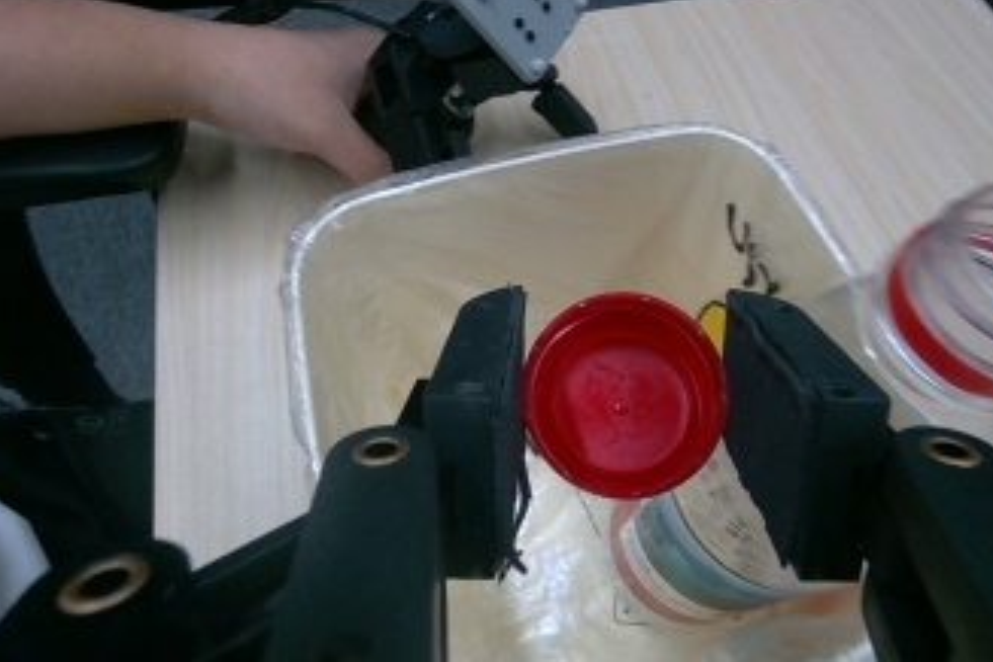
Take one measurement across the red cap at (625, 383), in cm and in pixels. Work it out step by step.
Actual size ~ 2.8 cm
Edge pixels: (625, 293), (625, 496)
Size in the image = 496 - 293 = 203 px
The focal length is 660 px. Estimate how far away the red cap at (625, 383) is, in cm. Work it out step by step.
Depth = focal length * actual size / size in the image = 660 * 2.8 / 203 = 9.1 cm
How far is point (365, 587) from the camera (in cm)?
5.2
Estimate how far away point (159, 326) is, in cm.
33.1
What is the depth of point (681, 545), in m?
0.18
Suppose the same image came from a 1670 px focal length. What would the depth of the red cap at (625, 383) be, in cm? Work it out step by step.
Depth = focal length * actual size / size in the image = 1670 * 2.8 / 203 = 23.0 cm
